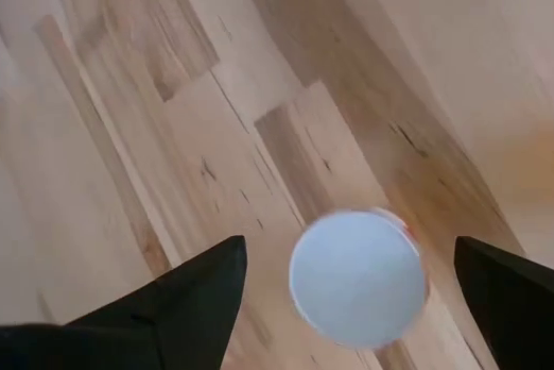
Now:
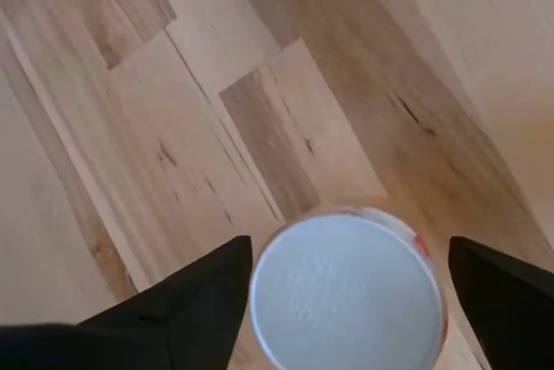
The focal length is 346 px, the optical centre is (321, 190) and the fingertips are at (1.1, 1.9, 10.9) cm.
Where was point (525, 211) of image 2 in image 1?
[499, 215]
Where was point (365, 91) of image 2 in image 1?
[372, 122]
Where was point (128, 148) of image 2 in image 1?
[177, 166]
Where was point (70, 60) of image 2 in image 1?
[132, 94]
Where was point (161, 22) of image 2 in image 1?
[207, 65]
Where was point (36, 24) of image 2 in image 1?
[104, 65]
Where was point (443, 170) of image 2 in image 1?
[434, 184]
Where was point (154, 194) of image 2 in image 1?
[197, 203]
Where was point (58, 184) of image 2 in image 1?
[116, 196]
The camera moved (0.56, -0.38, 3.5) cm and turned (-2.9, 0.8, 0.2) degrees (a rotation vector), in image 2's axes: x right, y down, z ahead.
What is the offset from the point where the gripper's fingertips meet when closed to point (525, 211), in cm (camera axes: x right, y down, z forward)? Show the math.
In image 1: (499, 215)
Lens distortion: small
Without the rotation = (499, 215) rotated by (2.9, -0.8, -0.2) degrees = (493, 197)
Disparity in x = 493 - 525 = -32 px
Pixels from centre = 493 - 321 = 172 px
Depth = (focal length · move right - pixels from centre · move ahead) / disparity = (346 · 0.56 - 172 · 3.5) / (-32) = (193.76 - 602) / (-32) = -408.24 / (-32) = 12.8 cm
Right of the camera ≈ 7.7 cm
Down from the camera ≈ 0.8 cm
From the fingertips = (right, down, depth) - fingertips = (7.7, 0.8, 12.8) - (1.1, 1.9, 10.9) = (6.6, -1.1, 1.9) cm
Is that point where the fingertips would close? no
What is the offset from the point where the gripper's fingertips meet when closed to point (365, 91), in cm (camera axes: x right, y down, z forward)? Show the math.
In image 1: (372, 122)
Lens distortion: small
Without the rotation = (372, 122) rotated by (2.9, -0.8, -0.2) degrees = (367, 104)
Disparity in y = 104 - 91 = 13 px
Pixels from centre = 104 - 190 = -86 px
Depth = (focal length · move down - pixels from centre · move ahead) / disparity = (346 · (-0.38) - (-86) · 3.5) / 13 = (-131.48 - (-301)) / 13 = 169.52 / 13 = 13.0 cm
Right of the camera = (x - centre x) · depth / focal length = (365 - 321) · 13.0 / 346 = 1.7 cm
Down from the camera = (y - centre y) · depth / focal length = (91 - 190) · 13.0 / 346 = -3.7 cm
From the fingertips = (right, down, depth) - fingertips = (1.7, -3.7, 13.0) - (1.1, 1.9, 10.9) = (0.6, -5.6, 2.1) cm
Is that point where the fingertips would close? no
